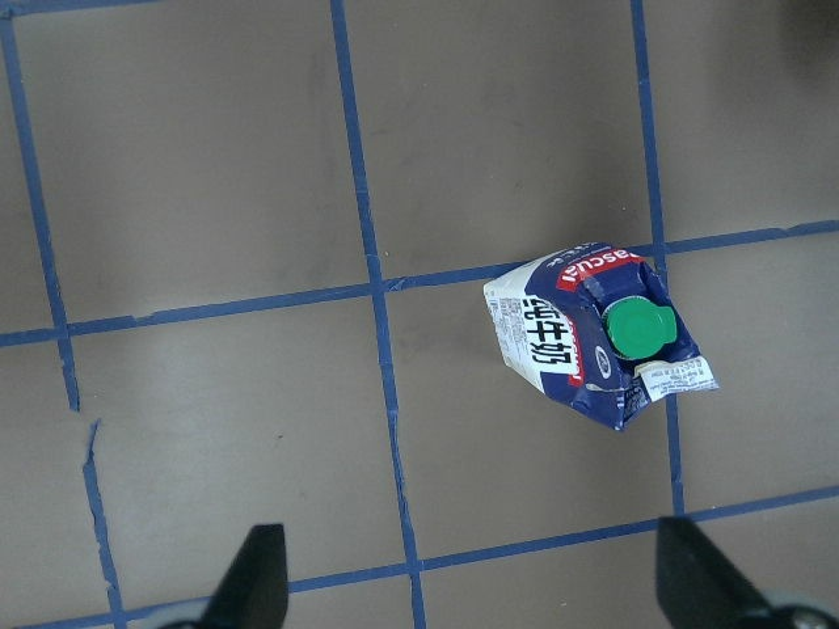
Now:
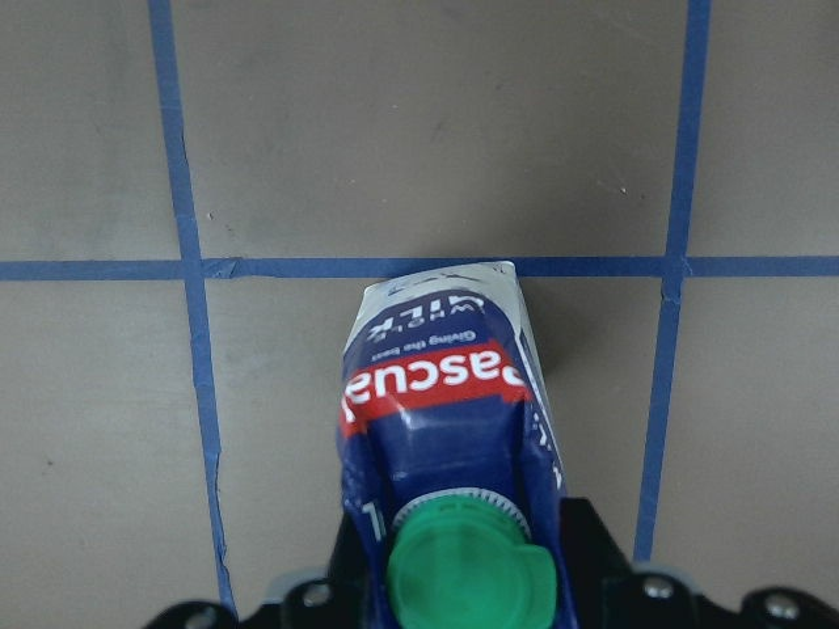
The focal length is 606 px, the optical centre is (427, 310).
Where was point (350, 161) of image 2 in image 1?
[469, 211]
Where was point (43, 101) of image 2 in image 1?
[284, 196]
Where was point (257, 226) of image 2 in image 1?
[416, 255]
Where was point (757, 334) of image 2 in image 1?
[712, 283]
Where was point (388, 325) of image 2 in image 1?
[559, 259]
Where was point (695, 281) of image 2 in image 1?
[672, 255]
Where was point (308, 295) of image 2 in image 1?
[449, 295]
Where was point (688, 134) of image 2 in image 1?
[653, 174]
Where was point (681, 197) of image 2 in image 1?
[655, 209]
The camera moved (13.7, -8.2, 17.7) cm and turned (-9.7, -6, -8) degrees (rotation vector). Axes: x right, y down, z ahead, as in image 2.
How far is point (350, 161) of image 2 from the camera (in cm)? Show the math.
Match in image 1: (469, 211)
Lens distortion: small
Corrected for the turn = (469, 211) rotated by (9.7, 6, 8) degrees = (558, 112)
Shift in x = 558 − 350 = 208 px
Pixels from centre = 558 − 427 = 131 px
Depth = (focal length × move right − pixels from centre × move ahead) ÷ shift = (606 × 13.7 − 131 × 17.7) ÷ 208 = (8302.2 − 2318.7) ÷ 208 = 5983.5 ÷ 208 = 28.8 cm
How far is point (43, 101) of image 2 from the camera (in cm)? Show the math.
Match in image 1: (284, 196)
Lens distortion: small
Corrected for the turn = (284, 196) rotated by (9.7, 6, 8) degrees = (369, 73)
Shift in x = 369 − 43 = 326 px
Pixels from centre = 369 − 427 = -58 px
Depth = (focal length × move right − pixels from centre × move ahead) ÷ shift = (606 × 13.7 − (-58) × 17.7) ÷ 326 = (8302.2 − (-1026.6)) ÷ 326 = 9328.8 ÷ 326 = 28.6 cm
